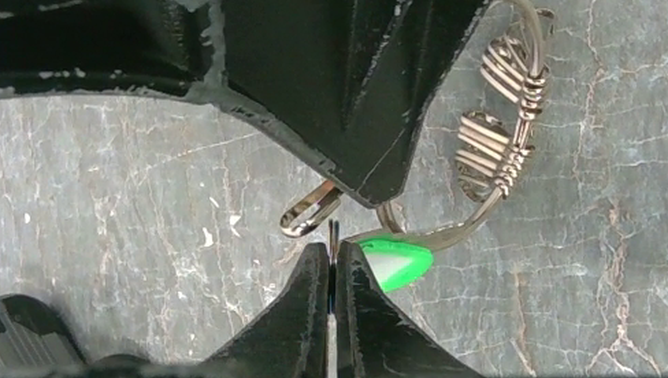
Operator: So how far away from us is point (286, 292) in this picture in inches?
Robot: 4.4
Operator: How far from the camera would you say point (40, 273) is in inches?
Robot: 18.0
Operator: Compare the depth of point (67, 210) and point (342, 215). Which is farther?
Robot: point (67, 210)
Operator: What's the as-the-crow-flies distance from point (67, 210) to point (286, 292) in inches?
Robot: 14.2
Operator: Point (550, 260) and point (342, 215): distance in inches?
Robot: 3.9
